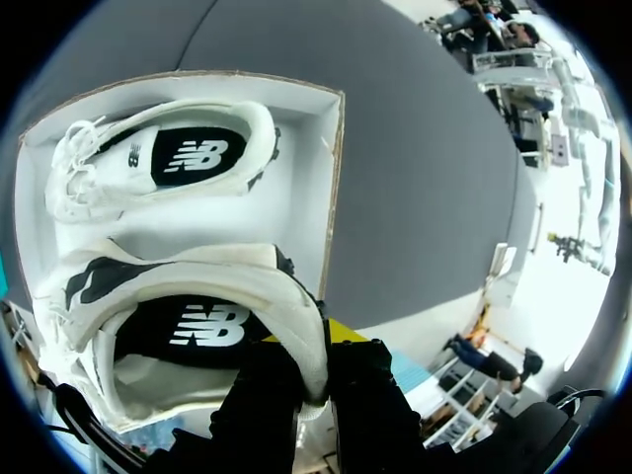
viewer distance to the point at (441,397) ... 48.1 in
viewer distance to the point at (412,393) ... 52.1 in
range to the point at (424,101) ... 11.2 in
